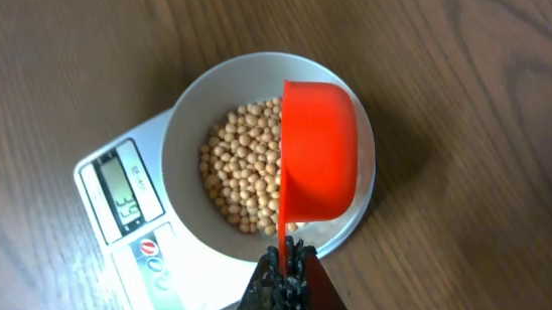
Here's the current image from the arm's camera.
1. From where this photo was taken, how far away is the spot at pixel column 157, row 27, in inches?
It's about 11.7 inches away.
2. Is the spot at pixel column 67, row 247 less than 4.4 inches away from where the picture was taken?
No.
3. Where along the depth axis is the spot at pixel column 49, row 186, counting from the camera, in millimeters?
The camera is 279 millimeters from the spot at pixel column 49, row 186.
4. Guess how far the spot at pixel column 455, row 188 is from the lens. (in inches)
The depth is 9.7 inches.
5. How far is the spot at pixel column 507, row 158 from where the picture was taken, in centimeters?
Looks like 24.7 centimeters.
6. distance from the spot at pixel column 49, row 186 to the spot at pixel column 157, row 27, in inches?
I'd say 6.6 inches.
